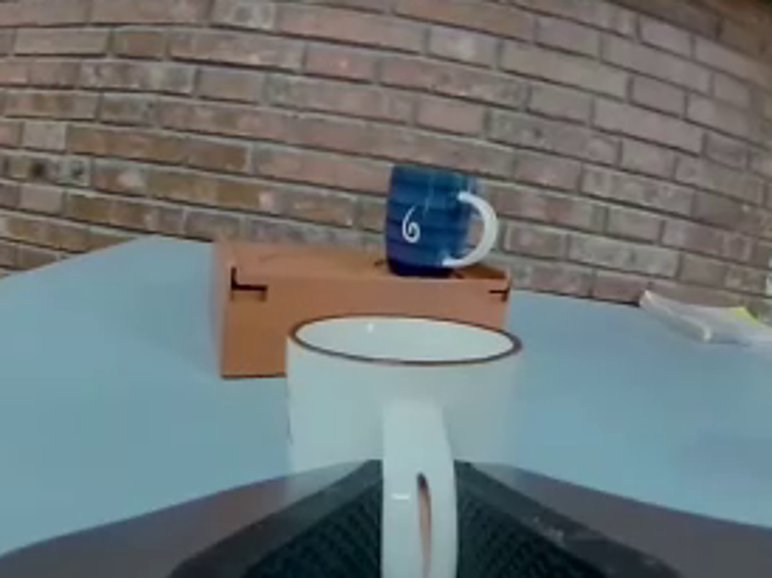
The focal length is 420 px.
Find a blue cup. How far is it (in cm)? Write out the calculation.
Position in the image: (432, 207)
Edge pixels: (442, 170), (442, 274)
Apparent size = 274 − 170 = 104 px
Actual size ≈ 8.5 cm
Distance from the camera = focal length × actual size ÷ apparent size = 420 × 8.5 ÷ 104 = 34.3 cm
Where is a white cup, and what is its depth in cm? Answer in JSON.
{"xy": [407, 393], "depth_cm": 10.8}
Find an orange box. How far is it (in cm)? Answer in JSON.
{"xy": [263, 289], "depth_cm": 27.0}
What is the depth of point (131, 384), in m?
0.24
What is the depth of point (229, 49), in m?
0.62
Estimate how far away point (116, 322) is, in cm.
32.1
